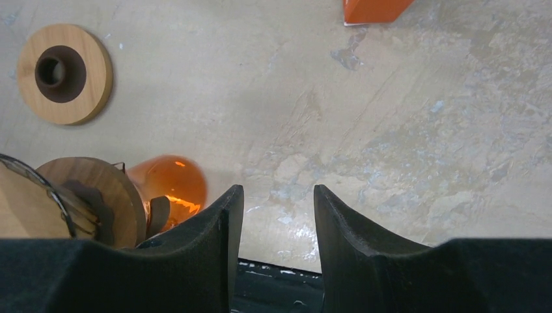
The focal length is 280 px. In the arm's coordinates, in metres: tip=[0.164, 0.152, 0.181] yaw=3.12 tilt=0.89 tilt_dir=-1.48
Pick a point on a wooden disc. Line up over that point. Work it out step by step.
Wooden disc: pixel (64, 64)
Going straight down, the gripper lands at: (300, 171)
Gap right in the picture ≈ -0.274 m
Gap up in the picture ≈ 0.124 m
Picture right, in the arm's axes = (cos(yaw), sin(yaw)) = (cos(3.12), sin(3.12)) = (-1.000, 0.022)
Picture up, in the arm's axes = (-sin(yaw), cos(yaw)) = (-0.022, -1.000)
Move = gap right × picture right + gap up × picture up = -0.274 × (-1.000, 0.022) + 0.124 × (-0.022, -1.000) = (0.271, -0.130) m
Goal = tip + move = (0.164, 0.152) + (0.271, -0.130) = (0.435, 0.022) m
Distance to move = √(0.271² + (-0.130)²) = 0.301 m
Lined up before moving (within 0.02 m)? 0.301 ≥ 0.02, so no
